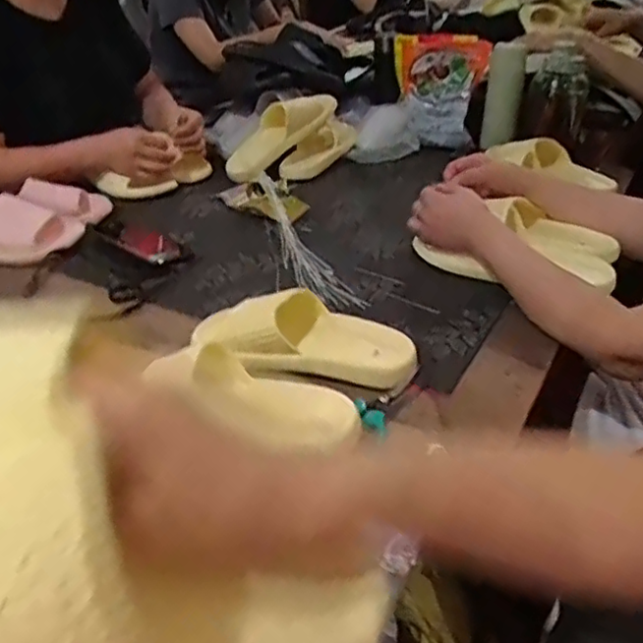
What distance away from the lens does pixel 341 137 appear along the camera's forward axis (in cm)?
131.5

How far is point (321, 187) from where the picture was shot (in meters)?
1.22

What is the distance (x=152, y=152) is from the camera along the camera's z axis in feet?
3.83

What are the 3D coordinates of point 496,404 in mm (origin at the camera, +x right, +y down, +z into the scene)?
(180, 86, 676)

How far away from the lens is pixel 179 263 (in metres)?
0.94

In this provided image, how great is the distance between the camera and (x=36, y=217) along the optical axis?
1001 millimetres

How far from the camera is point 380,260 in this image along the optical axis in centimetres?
96.8

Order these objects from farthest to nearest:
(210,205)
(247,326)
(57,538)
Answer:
(210,205) > (247,326) > (57,538)

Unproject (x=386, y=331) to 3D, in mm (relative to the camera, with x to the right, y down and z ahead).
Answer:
(72, 11, 723)

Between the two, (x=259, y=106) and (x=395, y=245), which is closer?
(x=395, y=245)

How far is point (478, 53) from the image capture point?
4.358 ft

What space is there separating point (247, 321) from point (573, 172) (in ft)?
2.64

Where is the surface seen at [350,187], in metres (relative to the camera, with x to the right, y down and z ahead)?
(0.055, -0.253, 1.235)

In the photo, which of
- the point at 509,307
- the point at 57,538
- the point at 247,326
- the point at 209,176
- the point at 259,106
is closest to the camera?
the point at 57,538

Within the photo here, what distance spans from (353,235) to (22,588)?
2.951 ft

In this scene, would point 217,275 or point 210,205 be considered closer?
point 217,275

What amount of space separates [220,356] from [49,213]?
55.1 centimetres

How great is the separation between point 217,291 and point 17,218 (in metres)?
0.36

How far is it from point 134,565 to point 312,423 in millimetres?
375

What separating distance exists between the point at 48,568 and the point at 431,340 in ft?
1.92

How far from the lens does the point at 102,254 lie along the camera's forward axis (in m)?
0.95

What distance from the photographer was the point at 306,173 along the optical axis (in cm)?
121.6

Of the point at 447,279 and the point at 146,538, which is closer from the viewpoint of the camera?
the point at 146,538
